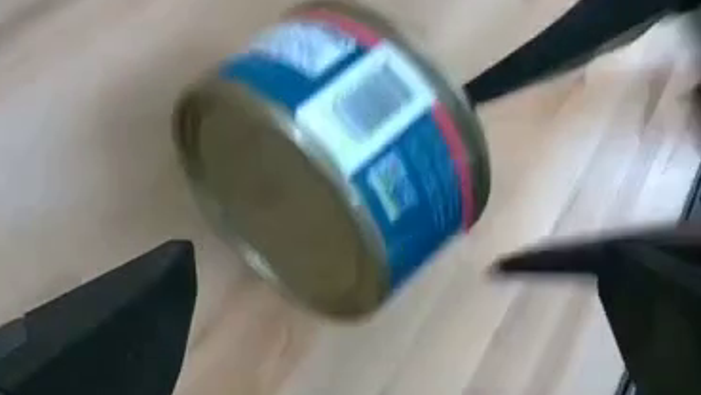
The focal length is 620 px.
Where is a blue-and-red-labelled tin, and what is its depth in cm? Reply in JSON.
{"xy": [329, 135], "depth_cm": 13.8}
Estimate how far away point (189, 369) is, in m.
0.194
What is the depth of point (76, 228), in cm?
17.1
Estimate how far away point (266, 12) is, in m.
0.219
